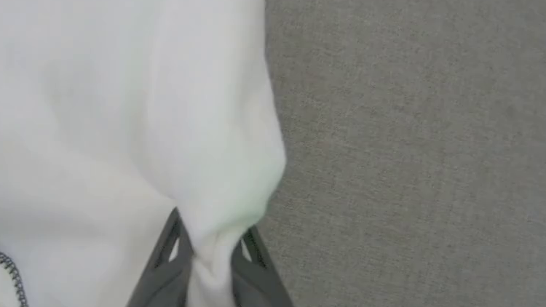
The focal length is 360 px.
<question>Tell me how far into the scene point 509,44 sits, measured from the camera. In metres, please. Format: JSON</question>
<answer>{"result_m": 0.240}</answer>
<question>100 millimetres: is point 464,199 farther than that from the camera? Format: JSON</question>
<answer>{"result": true}</answer>
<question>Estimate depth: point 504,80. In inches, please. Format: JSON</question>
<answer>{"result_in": 9.2}</answer>
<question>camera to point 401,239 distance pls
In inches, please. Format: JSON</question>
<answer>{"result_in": 7.9}</answer>
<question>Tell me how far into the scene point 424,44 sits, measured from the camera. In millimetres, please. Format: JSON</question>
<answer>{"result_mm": 218}</answer>
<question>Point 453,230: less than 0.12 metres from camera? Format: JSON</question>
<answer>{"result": false}</answer>
